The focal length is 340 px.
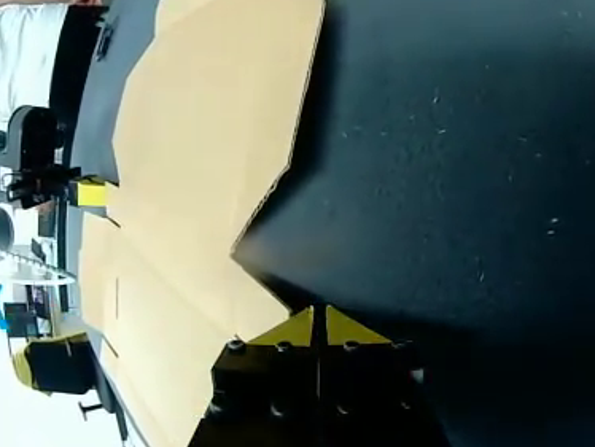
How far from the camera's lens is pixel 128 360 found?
273 millimetres

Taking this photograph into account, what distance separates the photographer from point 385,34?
0.292 feet

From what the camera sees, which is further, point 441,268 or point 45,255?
point 45,255

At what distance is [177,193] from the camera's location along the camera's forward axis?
18.3cm

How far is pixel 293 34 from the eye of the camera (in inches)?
4.63

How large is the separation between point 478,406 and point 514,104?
0.08 meters

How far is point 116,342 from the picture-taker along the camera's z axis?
11.72 inches

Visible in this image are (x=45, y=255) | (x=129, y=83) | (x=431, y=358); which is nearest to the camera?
(x=431, y=358)

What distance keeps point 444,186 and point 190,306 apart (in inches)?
5.69

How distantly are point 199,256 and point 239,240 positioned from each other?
37 millimetres

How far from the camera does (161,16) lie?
0.778 feet

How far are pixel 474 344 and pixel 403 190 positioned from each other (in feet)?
0.15

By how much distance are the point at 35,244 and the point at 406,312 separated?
2449 millimetres

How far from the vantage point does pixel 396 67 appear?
0.09 metres

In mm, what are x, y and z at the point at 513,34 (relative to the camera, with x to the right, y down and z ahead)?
(54, -47, 62)

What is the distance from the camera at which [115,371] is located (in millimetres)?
314

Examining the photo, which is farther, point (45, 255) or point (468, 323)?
point (45, 255)

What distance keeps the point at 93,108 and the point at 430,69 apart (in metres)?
0.55

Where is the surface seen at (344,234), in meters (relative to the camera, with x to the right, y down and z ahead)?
(0.014, 0.003, 0.100)

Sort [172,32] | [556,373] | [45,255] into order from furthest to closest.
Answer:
[45,255], [172,32], [556,373]

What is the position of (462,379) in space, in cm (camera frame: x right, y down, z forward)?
(4.2, 4.2, 7.3)

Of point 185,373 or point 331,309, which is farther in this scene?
point 185,373

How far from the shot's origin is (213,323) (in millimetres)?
155
